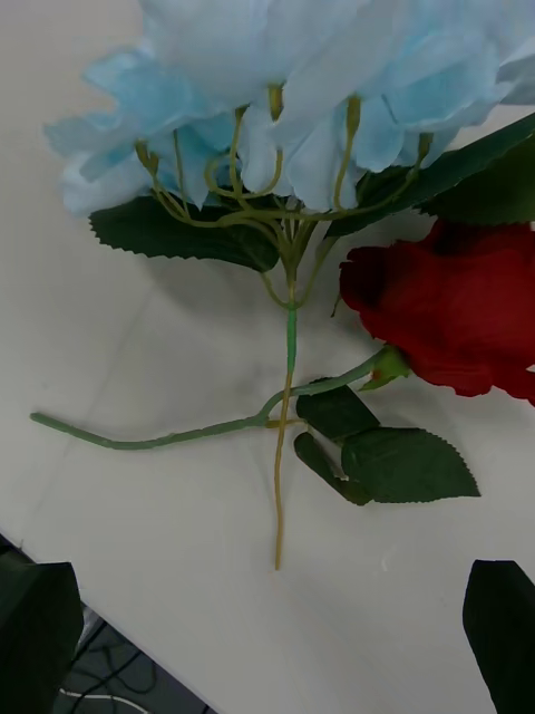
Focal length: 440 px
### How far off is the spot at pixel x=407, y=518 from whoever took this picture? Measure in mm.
239 millimeters

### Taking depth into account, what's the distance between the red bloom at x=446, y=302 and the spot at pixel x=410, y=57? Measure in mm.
74 millimeters

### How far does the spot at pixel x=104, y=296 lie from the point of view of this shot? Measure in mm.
259 millimeters

